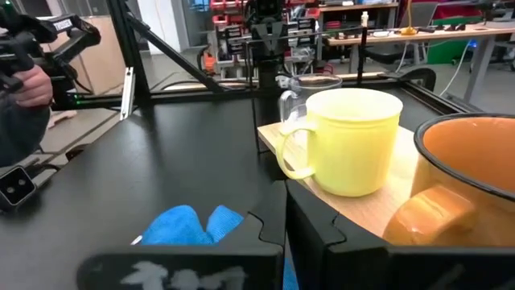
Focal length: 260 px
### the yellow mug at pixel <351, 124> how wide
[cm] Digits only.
9.1

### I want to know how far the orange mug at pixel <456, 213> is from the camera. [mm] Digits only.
125

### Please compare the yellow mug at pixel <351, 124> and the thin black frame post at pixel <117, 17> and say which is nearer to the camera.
yellow mug

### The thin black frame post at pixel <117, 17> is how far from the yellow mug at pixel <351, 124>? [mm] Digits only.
661

